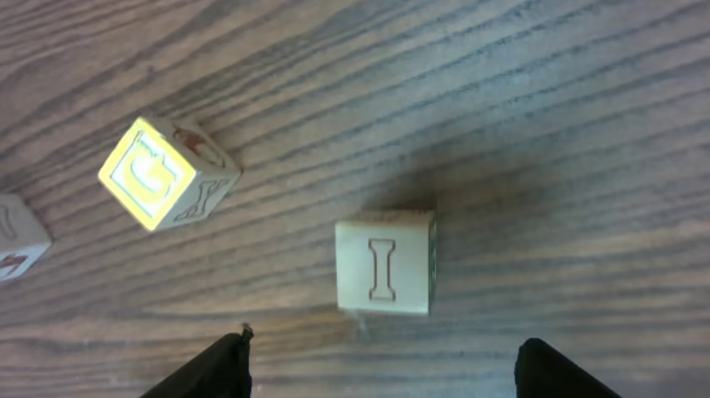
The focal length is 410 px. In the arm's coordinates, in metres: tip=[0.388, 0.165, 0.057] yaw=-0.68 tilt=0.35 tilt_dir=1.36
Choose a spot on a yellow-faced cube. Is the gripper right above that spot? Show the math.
Yellow-faced cube: pixel (169, 173)
Where the gripper would land: (411, 305)
Error right in the image: about -0.085 m
Error up in the image: about 0.041 m
Image right, in the arm's axes = (cos(yaw), sin(yaw)) = (cos(-0.68), sin(-0.68)) = (0.778, -0.629)
Image up, in the arm's axes = (-sin(yaw), cos(yaw)) = (0.629, 0.778)
Move = error right * image right + error up * image up = -0.085 * (0.778, -0.629) + 0.041 * (0.629, 0.778) = (-0.040, 0.085) m
Target = tip + move = (0.388, 0.165) + (-0.040, 0.085) = (0.348, 0.250) m
Length of the move = sqrt((-0.040)^2 + 0.085^2) = 0.094 m
Lined up (within 0.02 m)? 0.094 >= 0.02, so no
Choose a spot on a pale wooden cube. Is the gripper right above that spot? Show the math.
Pale wooden cube: pixel (21, 235)
Where the gripper would land: (411, 305)
Error right in the image: about -0.176 m
Error up in the image: about 0.013 m
Image right, in the arm's axes = (cos(yaw), sin(yaw)) = (cos(-0.68), sin(-0.68)) = (0.778, -0.629)
Image up, in the arm's axes = (-sin(yaw), cos(yaw)) = (0.629, 0.778)
Move = error right * image right + error up * image up = -0.176 * (0.778, -0.629) + 0.013 * (0.629, 0.778) = (-0.129, 0.121) m
Target = tip + move = (0.388, 0.165) + (-0.129, 0.121) = (0.259, 0.286) m
Length of the move = sqrt((-0.129)^2 + 0.121^2) = 0.177 m
Lined up (within 0.02 m)? 0.177 >= 0.02, so no
